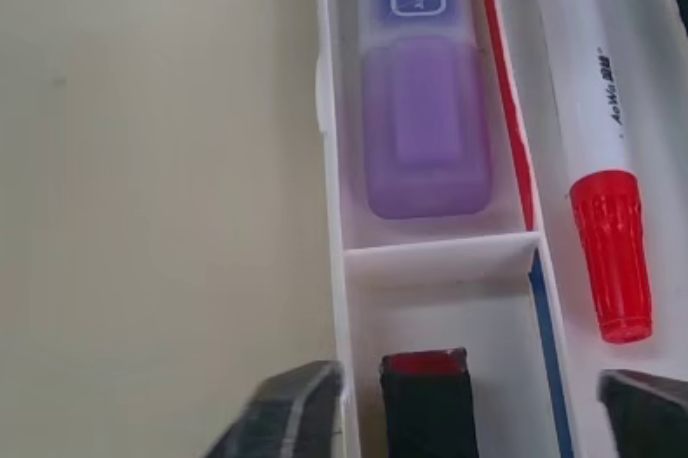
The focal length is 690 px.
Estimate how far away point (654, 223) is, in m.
0.138
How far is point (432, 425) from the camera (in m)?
0.112
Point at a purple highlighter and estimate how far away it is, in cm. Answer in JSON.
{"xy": [424, 67], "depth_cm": 13.9}
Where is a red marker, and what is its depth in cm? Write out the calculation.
Position in the image: (582, 86)
Edges: (559, 122), (620, 113)
Span in the image = sqrt((620 - 559)^2 + (122 - 113)^2) = 62 px
Real span ≈ 1.2 cm
Distance = focal length * real span / span in the image = 690 * 1.2 / 62 = 13.4 cm
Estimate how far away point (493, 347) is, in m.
0.130
